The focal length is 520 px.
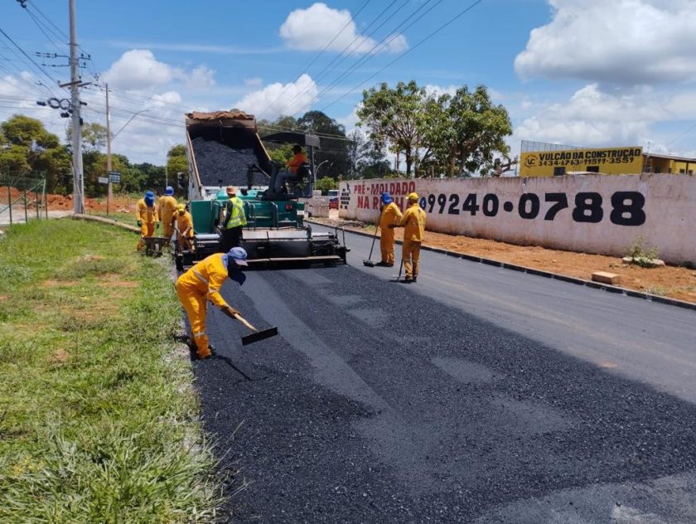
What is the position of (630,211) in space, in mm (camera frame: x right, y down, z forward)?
(6739, -1197, 12391)

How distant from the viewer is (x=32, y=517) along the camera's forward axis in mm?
2488

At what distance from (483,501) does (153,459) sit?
1.96 metres

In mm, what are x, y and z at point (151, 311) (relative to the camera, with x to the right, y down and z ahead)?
(-2566, 643, 6766)

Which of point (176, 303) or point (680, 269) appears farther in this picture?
point (680, 269)

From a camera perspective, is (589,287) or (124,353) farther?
(589,287)

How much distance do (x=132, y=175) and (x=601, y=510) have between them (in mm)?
63157

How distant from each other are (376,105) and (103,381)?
2058cm

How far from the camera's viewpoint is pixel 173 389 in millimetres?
4281

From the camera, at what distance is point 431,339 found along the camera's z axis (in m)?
6.14

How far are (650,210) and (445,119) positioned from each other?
12306 mm

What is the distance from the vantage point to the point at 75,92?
25047 millimetres

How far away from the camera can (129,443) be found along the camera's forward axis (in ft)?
10.4

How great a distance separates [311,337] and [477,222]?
12230mm

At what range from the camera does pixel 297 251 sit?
10430 mm

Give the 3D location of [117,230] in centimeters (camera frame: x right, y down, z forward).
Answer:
(-817, -113, 1836)

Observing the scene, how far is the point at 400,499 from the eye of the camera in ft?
10.1

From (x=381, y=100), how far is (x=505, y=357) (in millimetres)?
19019

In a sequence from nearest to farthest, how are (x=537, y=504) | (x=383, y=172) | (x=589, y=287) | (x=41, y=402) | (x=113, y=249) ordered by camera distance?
(x=537, y=504) → (x=41, y=402) → (x=589, y=287) → (x=113, y=249) → (x=383, y=172)

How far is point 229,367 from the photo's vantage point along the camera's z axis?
5.02 metres

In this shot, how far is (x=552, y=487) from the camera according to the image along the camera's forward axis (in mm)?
3246

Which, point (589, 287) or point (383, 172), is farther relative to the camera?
point (383, 172)

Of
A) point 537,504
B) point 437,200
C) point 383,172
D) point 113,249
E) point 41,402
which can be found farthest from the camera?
point 383,172
